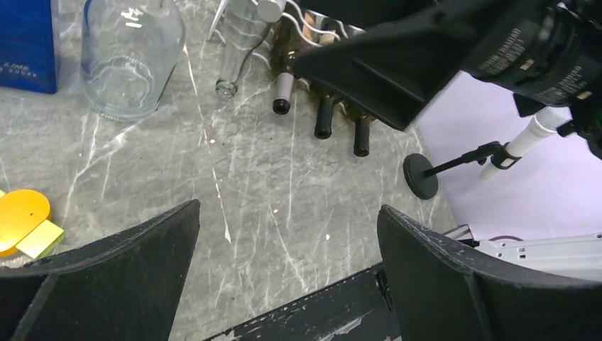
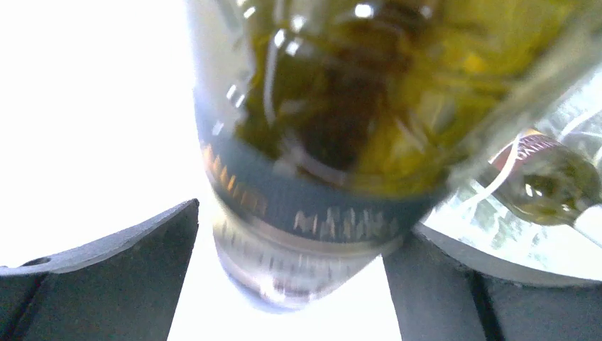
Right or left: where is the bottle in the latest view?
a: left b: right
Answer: b
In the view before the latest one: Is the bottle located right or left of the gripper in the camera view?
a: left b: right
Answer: a
